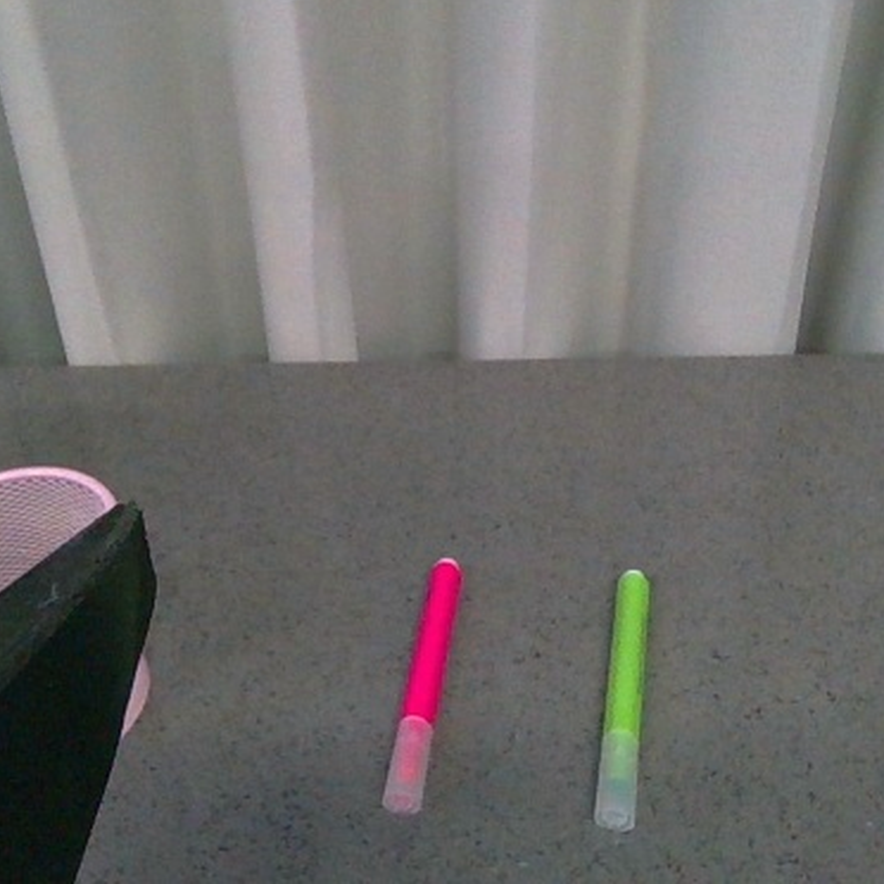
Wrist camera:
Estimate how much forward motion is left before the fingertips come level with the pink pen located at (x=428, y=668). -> 0.215 metres.
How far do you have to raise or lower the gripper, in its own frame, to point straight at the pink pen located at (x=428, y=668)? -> 0.277 metres down.
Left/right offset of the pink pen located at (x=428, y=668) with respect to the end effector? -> 0.017 metres to the left.
